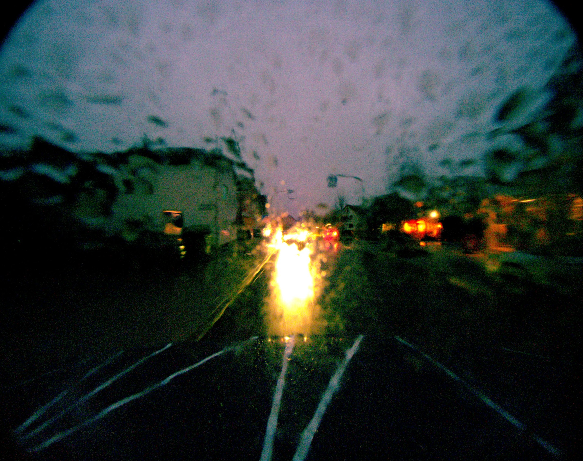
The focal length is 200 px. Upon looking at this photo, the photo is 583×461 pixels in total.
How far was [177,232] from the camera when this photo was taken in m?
10.00

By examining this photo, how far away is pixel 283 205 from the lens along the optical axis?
22416mm

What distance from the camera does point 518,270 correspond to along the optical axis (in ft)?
16.8

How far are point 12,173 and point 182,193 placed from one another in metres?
7.32

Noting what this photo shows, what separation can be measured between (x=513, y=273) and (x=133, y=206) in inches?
770

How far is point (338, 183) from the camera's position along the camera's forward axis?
1652 centimetres

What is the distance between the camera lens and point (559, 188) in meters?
8.30

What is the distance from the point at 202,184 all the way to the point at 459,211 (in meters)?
42.8

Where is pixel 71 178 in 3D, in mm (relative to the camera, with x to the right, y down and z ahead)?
(-16358, -3997, 15136)

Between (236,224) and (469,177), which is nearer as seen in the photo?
(236,224)

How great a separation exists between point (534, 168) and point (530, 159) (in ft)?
1.56

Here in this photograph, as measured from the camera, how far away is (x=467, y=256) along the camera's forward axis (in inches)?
436

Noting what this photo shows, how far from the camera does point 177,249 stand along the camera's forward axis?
8550 millimetres

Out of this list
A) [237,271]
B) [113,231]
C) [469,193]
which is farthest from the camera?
[469,193]

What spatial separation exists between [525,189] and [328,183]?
1058cm

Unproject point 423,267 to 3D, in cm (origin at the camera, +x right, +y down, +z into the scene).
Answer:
(551, 145, 864)

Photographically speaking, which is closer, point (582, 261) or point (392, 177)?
point (582, 261)

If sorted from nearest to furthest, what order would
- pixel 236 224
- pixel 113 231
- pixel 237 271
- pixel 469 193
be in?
pixel 237 271 → pixel 113 231 → pixel 236 224 → pixel 469 193

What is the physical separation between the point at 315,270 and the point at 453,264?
6192 millimetres

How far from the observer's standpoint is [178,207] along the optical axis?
48.8 feet

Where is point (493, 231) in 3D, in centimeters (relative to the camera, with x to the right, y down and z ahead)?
(1191, -7, 1214)

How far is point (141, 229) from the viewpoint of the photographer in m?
14.9
